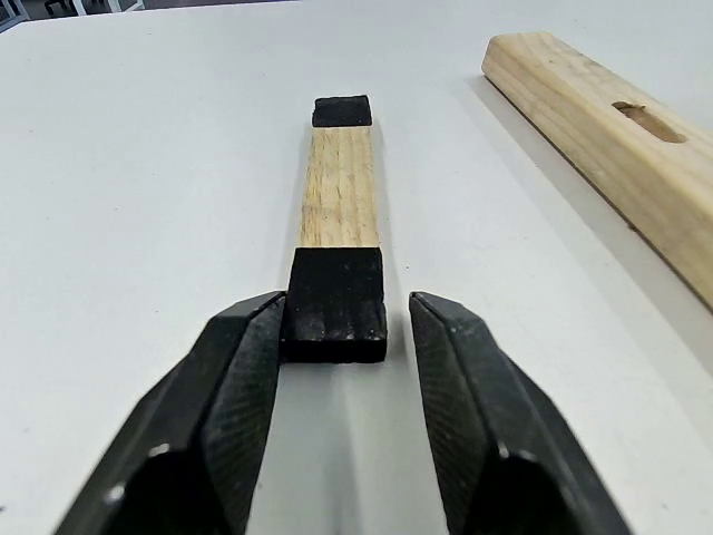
I want to know how far the spot at (121,389) is from the spot at (535,35). [m] Tell me briefly.
Answer:
About 0.245 m.
I'm trying to tell which is farther from the camera, the spot at (492,211) or the spot at (535,35). Answer in a sentence.
Answer:
The spot at (535,35) is farther.
If you measured from the camera, how much farther would the spot at (363,142) be than the spot at (121,389) (m)? Answer in a sentence.
Answer:
Depth difference is 0.055 m.
Depth estimate for the spot at (446,236), please. [m] Tell me briefly.
Answer:
Maybe 0.120 m.
How far back from the lens is the spot at (312,181) (m)? Answer in a sentence.
Answer:
The camera is 0.130 m from the spot at (312,181).
camera to the spot at (423,126) distance pls
[m] Answer in a sentence.
Answer:
It's 0.165 m away.
